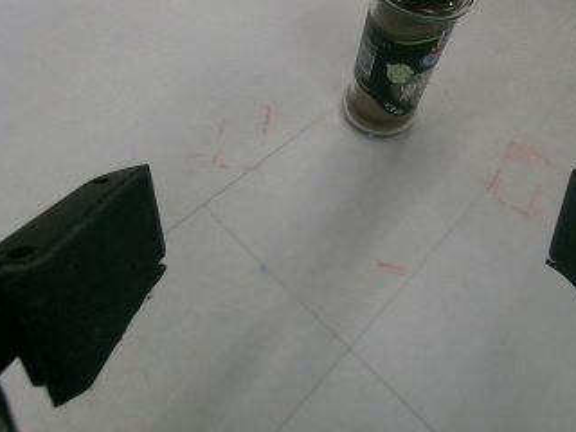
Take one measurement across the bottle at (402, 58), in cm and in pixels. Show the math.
Physical size ≈ 3.4 cm
Edge pixels: (362, 38), (430, 72)
Size in pixels = √((430 − 362)² + (72 − 38)²) = 76 px
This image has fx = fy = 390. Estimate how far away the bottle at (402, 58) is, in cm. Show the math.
Depth = focal length × physical size ÷ size in pixels = 390 × 3.4 ÷ 76 = 17.4 cm
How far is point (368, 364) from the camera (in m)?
0.16
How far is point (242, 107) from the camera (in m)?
0.21
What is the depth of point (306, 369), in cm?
15.3
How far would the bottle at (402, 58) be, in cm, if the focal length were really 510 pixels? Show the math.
Depth = focal length × physical size ÷ size in pixels = 510 × 3.4 ÷ 76 = 22.8 cm
